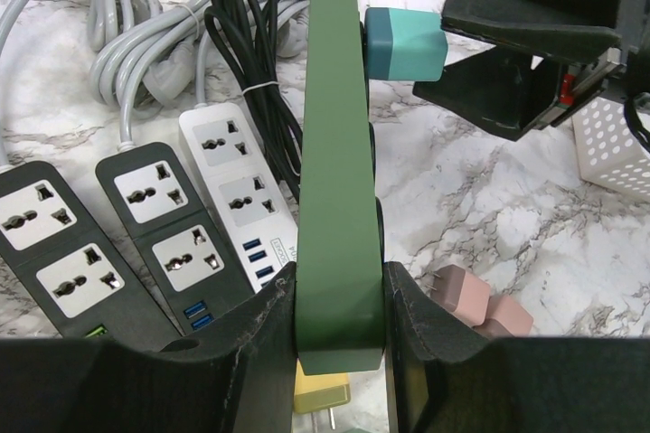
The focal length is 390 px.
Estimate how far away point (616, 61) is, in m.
0.191
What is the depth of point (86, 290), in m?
0.230
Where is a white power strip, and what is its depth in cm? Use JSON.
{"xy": [237, 184], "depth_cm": 28.6}
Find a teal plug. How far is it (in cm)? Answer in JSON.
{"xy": [407, 47], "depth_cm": 21.4}
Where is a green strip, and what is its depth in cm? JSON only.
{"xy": [337, 305], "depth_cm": 12.3}
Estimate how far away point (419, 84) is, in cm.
25.8
